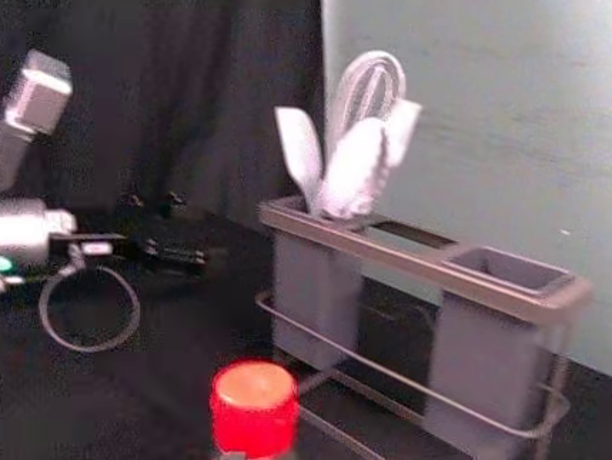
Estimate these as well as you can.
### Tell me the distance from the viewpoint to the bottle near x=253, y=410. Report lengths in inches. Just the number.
7.7

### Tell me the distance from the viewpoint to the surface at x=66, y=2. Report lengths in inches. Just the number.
33.3

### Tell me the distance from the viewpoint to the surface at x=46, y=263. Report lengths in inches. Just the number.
18.8

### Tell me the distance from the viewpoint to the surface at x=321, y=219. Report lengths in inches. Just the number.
16.2

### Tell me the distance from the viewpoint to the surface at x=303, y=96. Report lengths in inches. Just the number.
40.6

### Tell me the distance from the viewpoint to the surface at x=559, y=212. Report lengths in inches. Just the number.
32.6

